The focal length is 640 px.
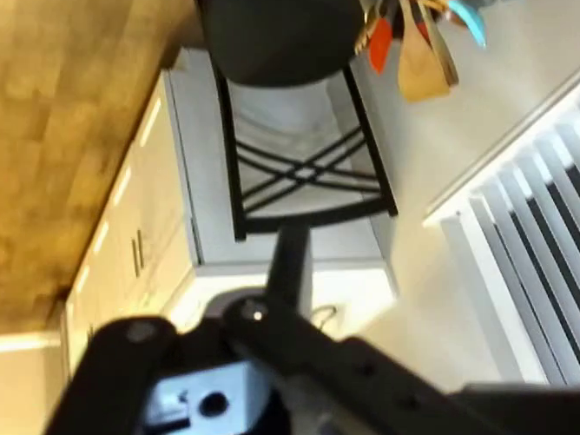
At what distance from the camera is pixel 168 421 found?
0.12m

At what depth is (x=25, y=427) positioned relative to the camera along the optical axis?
3.90 m

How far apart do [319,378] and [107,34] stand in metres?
2.19

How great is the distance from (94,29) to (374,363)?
2.17m

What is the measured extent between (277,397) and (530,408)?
4.7cm

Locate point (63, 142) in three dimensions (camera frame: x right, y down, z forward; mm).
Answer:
(-854, -289, 2556)

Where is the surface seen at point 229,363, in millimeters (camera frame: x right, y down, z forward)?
(-10, 25, 115)

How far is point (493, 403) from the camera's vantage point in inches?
3.63

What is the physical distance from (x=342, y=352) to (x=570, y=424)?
3.5 cm

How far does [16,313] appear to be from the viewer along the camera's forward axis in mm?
3762

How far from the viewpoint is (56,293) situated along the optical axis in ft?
11.96

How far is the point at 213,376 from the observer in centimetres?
11.5

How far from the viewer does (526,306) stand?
1.44 m

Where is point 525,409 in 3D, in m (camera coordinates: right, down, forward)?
(0.037, 0.030, 0.096)

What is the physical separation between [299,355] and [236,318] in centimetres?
1.9

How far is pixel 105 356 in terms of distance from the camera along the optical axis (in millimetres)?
108

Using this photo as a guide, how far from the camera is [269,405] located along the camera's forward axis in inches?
4.82
